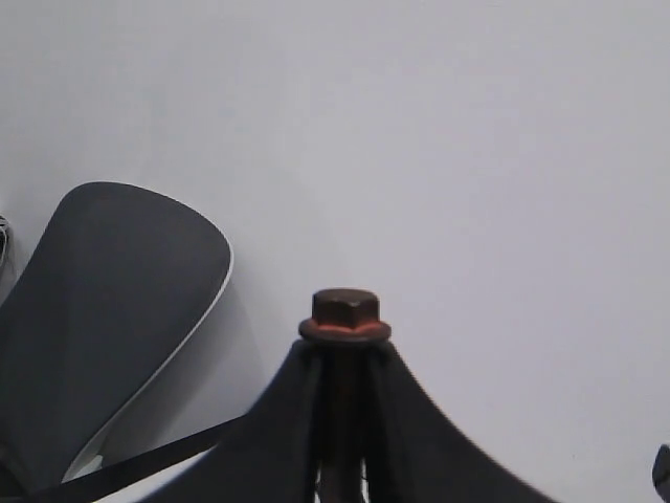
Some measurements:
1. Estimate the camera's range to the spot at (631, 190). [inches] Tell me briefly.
The spot at (631, 190) sits about 24.4in away.
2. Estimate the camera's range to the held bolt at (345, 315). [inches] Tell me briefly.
The held bolt at (345, 315) sits about 4.0in away.
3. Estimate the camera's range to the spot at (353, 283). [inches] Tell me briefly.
The spot at (353, 283) sits about 31.2in away.
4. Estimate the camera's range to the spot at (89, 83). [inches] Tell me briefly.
The spot at (89, 83) sits about 40.2in away.
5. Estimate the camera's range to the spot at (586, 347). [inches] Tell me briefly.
The spot at (586, 347) sits about 25.7in away.
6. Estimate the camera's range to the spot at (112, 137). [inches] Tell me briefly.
The spot at (112, 137) sits about 39.6in away.
